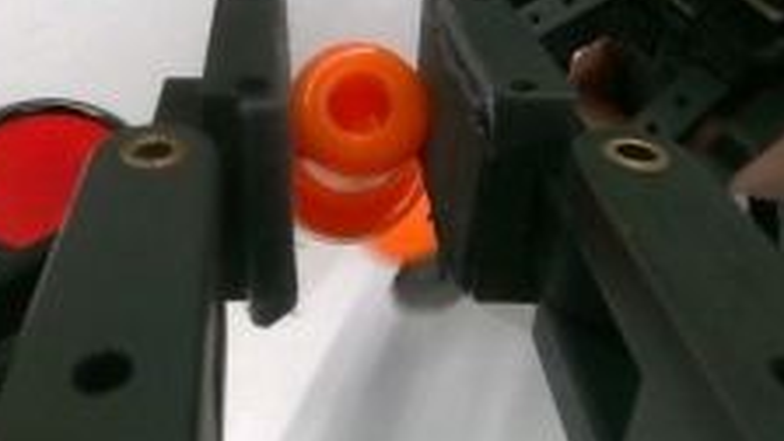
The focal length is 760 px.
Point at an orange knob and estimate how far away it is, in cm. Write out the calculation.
Position in the image: (358, 103)
Opposite edges: (358, 43), (358, 239)
Apparent size = 239 − 43 = 196 px
Actual size ≈ 2.8 cm
Depth = focal length × actual size / apparent size = 760 × 2.8 / 196 = 10.9 cm
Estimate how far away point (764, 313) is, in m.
0.06
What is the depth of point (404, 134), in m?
0.10
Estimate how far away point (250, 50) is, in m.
0.09
